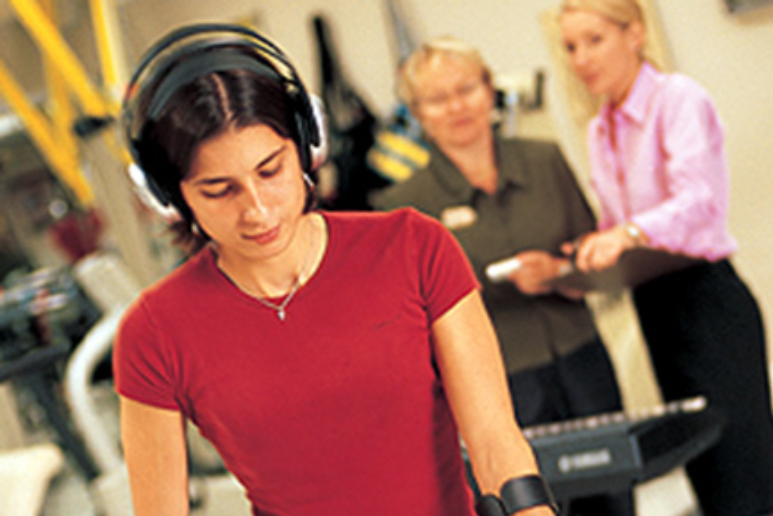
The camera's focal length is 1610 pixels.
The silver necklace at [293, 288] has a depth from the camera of 1.51 m.
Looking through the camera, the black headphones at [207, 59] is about 1.42 m away.
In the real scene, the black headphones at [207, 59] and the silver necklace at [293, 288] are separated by 0.23 m, point to point.
